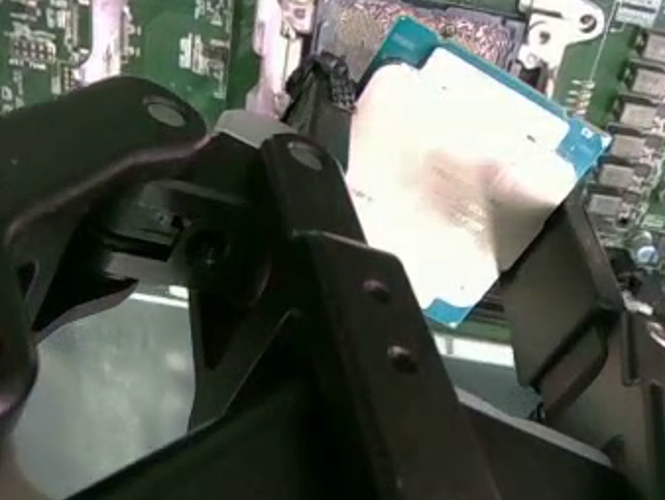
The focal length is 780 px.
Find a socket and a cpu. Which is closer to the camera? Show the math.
Socket: at (372, 14), depth: about 22.3 cm
Cpu: at (465, 174), depth: about 14.9 cm
Comparison: 14.9 < 22.3
Closer: cpu
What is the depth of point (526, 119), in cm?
14.4
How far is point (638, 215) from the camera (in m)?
0.256
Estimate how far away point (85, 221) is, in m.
0.102
